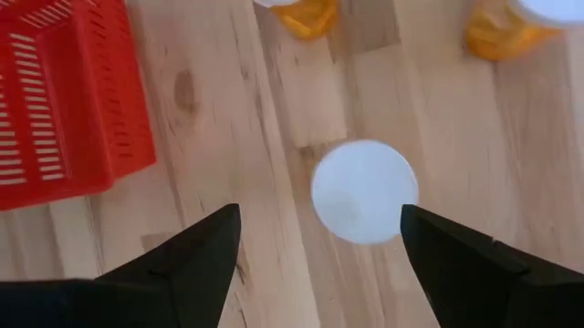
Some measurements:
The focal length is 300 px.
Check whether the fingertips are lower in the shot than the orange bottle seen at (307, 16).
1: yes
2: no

1

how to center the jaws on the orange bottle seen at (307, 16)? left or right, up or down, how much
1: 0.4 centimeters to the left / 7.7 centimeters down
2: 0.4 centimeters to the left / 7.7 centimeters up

2

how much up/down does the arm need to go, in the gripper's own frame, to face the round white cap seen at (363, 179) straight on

0.6 centimeters up

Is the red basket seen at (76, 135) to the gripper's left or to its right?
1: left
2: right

1

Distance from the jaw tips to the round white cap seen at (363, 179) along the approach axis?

2.0 centimeters

